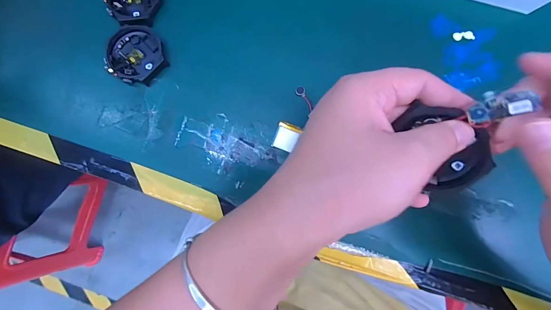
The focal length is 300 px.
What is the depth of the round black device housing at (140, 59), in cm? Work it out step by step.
Opposite edges: (104, 63), (168, 63)
Physical span ~ 5.6 cm
Span in pixels = 168 - 104 = 64 px
Depth = focal length * physical span / span in pixels = 300 * 5.6 / 64 = 26.2 cm
